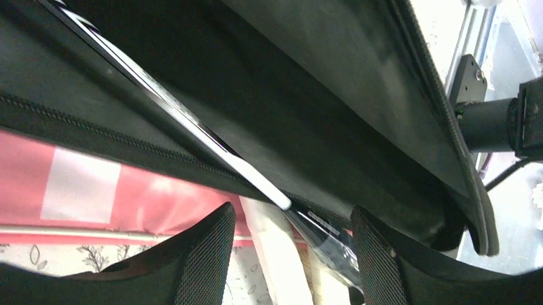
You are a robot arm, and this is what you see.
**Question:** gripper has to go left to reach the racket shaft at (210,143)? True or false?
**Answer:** True

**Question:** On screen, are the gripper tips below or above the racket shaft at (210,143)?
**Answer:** Below

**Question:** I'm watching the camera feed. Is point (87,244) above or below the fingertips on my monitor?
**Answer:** Below

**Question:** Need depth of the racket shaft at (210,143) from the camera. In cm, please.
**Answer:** Around 17.2 cm

